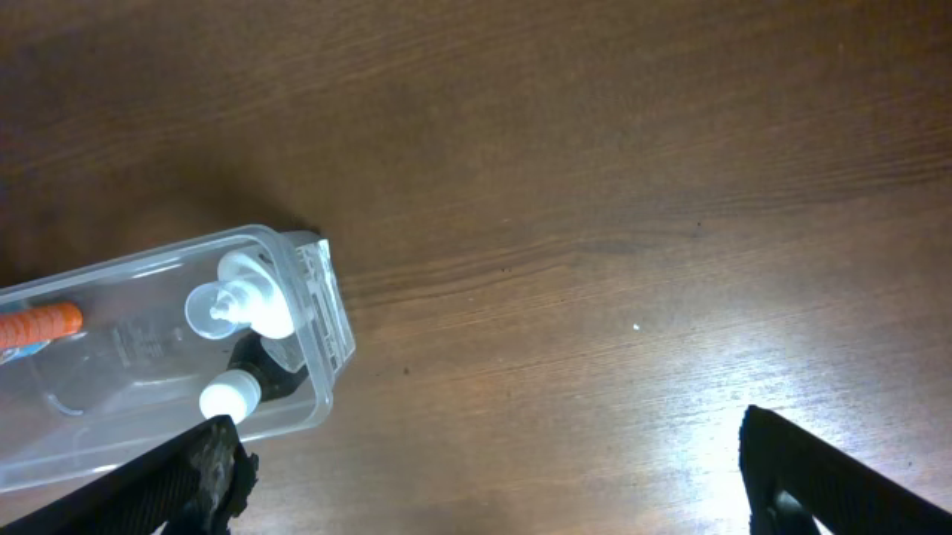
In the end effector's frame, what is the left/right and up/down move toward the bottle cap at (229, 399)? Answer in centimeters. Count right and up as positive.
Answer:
[-14.6, -12.1]
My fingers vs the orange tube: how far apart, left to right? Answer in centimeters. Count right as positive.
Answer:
-34.0
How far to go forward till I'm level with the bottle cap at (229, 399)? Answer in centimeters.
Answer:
15.6
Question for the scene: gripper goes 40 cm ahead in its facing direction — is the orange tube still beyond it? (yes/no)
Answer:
no
